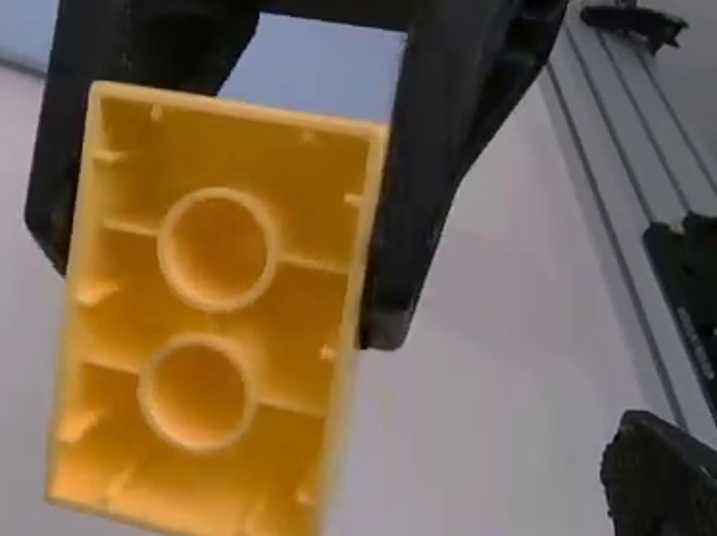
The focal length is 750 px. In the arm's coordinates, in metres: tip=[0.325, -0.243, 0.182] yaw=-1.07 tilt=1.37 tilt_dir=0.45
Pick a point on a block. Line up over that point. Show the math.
Block: at (206, 323)
Spot straight below the gripper: (279, 452)
Error right in the image ≈ -0.013 m
Error up in the image ≈ 0.000 m
Image right, in the arm's axes = (cos(yaw), sin(yaw)) = (cos(-1.07), sin(-1.07)) = (0.480, -0.877)
Image up, in the arm's axes = (-sin(yaw), cos(yaw)) = (0.877, 0.480)
Move = error right × image right + error up × image up = -0.013 × (0.480, -0.877) + 0.000 × (0.877, 0.480) = (-0.006, 0.011) m
Target = tip + move = (0.325, -0.243) + (-0.006, 0.011) = (0.319, -0.232) m
Distance to move = √((-0.006)² + 0.011²) = 0.013 m
Lined up before the move (within 0.02 m)? 0.013 < 0.02, so yes
